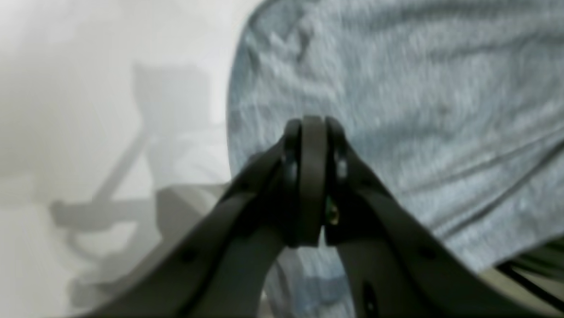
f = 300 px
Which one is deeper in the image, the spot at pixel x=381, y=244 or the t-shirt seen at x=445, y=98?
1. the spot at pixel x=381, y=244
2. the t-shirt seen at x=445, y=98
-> 2
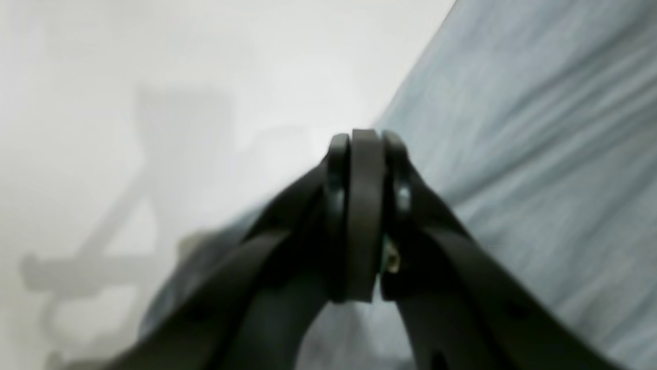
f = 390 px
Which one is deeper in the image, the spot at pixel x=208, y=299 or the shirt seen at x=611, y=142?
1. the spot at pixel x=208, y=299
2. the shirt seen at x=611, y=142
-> 2
